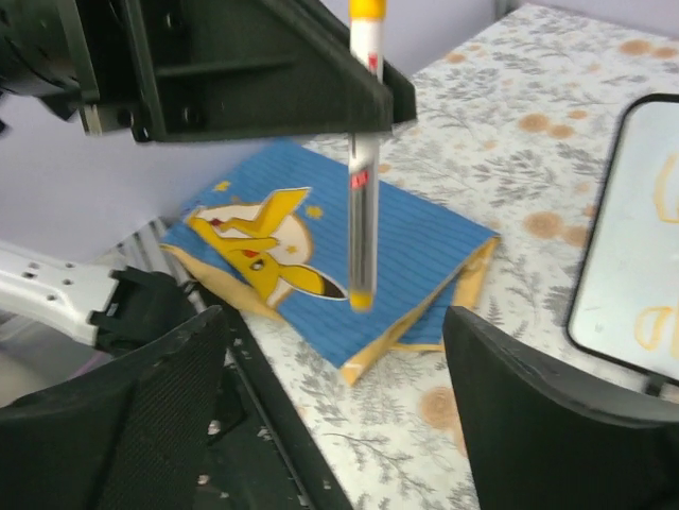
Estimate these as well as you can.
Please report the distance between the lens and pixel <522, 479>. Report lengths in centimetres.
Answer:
Pixel <522, 479> sits about 8.7 cm away.
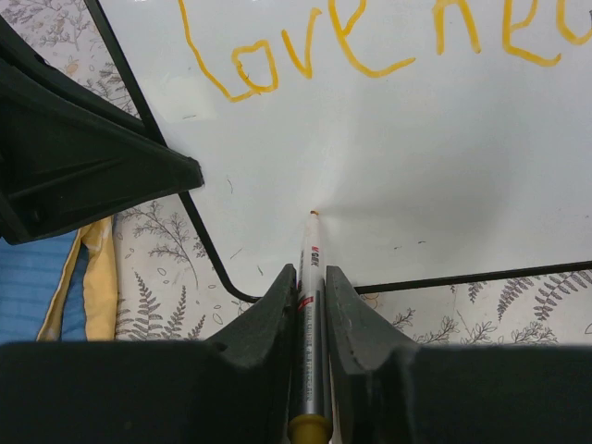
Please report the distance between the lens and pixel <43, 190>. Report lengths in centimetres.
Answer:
Pixel <43, 190> sits about 18.3 cm away.
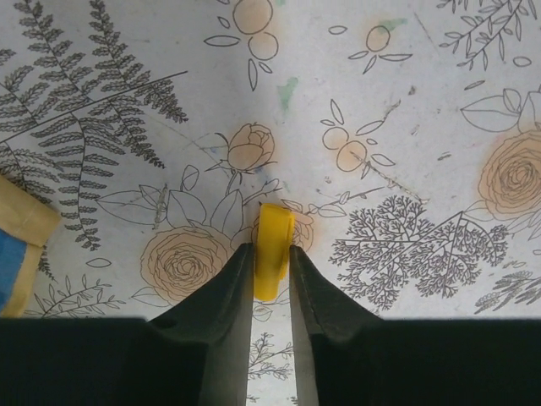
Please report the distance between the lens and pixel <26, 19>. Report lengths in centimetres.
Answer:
Pixel <26, 19> sits about 11.0 cm away.
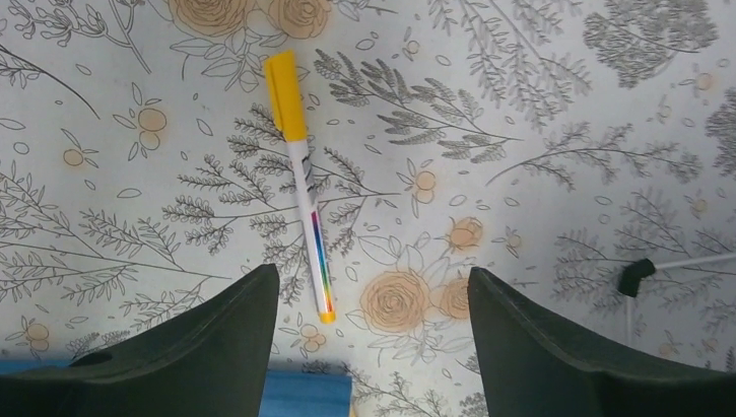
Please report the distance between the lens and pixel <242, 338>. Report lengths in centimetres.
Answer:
Pixel <242, 338> sits about 10.7 cm away.
